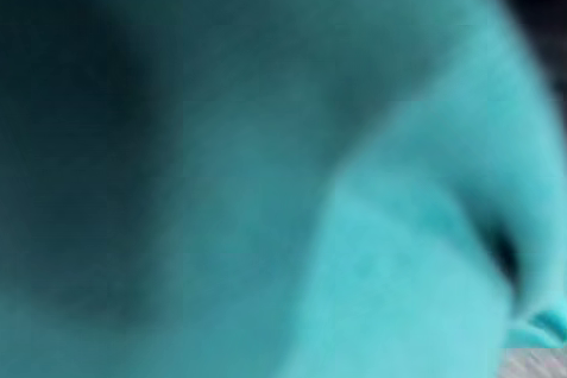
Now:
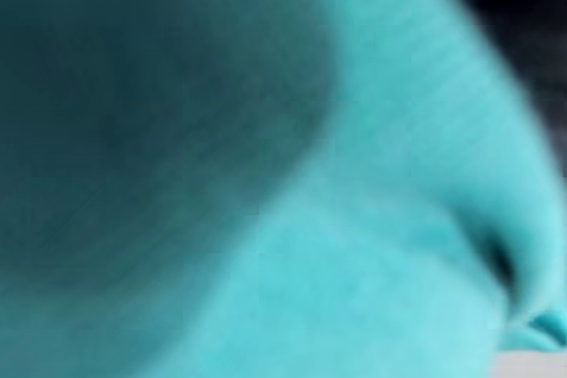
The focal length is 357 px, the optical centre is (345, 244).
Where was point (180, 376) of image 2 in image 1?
out of view
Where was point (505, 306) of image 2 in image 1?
on the gripper
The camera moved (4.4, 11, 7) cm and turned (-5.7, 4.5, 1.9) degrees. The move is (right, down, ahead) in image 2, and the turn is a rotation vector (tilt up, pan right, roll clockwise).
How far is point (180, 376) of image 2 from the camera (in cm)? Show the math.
In image 1: out of view, so can't triangulate
Depth ~ 5.2 cm
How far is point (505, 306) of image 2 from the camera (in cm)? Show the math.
In image 1: it moves with the camera, so can't triangulate
Depth ~ 7.2 cm
